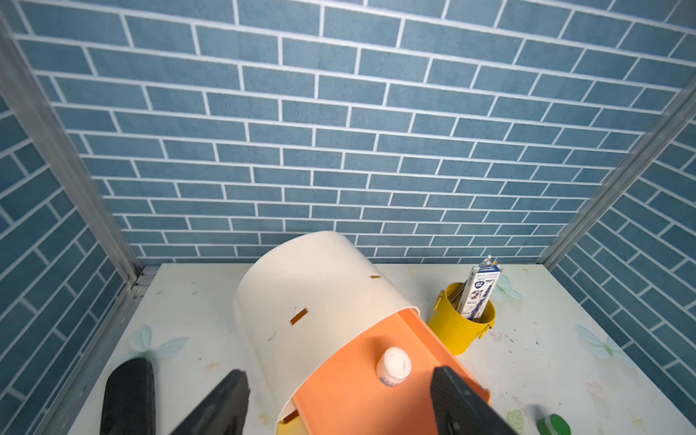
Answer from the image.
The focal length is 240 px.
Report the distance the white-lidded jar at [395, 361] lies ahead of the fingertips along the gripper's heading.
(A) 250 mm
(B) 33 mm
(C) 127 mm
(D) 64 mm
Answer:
C
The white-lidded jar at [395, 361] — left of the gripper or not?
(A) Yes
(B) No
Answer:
B
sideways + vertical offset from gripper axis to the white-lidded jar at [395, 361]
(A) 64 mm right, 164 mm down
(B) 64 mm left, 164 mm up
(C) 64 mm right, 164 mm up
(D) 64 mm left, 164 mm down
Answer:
A
